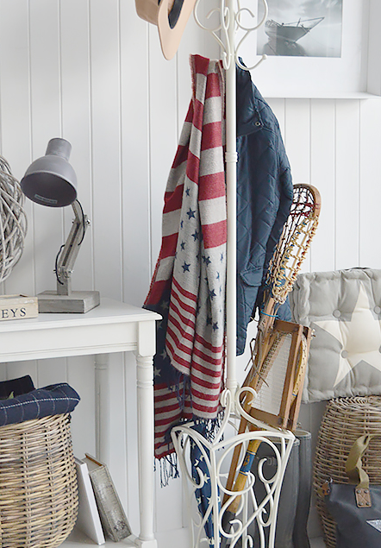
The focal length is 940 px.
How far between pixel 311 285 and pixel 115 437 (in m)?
0.76

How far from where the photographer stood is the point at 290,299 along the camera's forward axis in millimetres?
2928

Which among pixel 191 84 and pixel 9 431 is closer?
pixel 9 431

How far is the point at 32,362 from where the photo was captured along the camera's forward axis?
2.65 m

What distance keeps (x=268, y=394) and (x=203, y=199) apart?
575mm

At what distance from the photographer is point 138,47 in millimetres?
2699

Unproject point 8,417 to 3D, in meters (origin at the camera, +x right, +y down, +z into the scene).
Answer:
(-0.43, 0.34, 2.21)

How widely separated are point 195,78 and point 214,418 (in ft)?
2.98

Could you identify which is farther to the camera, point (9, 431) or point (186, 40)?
point (186, 40)

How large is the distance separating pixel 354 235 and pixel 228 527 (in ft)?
3.35

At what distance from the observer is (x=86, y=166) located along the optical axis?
2.68 metres

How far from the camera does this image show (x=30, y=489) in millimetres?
2254

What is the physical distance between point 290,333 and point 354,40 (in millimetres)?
1039

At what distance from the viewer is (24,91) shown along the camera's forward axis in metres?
2.59

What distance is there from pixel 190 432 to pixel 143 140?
86 cm

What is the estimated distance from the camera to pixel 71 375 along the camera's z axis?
2701mm

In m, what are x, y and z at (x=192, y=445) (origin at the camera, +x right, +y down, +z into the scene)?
(0.01, 0.47, 2.57)

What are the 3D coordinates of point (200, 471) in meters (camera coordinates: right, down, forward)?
(0.03, 0.52, 2.48)

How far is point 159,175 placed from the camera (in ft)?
9.06

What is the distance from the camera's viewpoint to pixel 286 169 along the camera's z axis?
2.56 m
